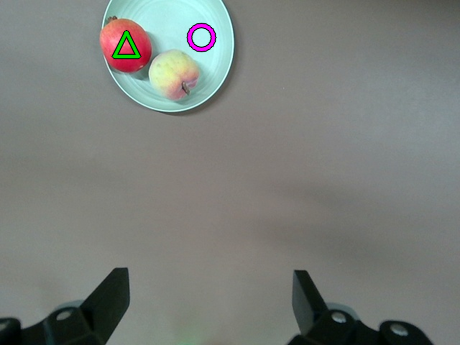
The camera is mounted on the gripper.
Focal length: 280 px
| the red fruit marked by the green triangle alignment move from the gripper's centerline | 15.2 cm to the left, then 23.0 cm up |
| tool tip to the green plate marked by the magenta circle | 44.3 cm |
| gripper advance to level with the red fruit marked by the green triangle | 29.9 cm |
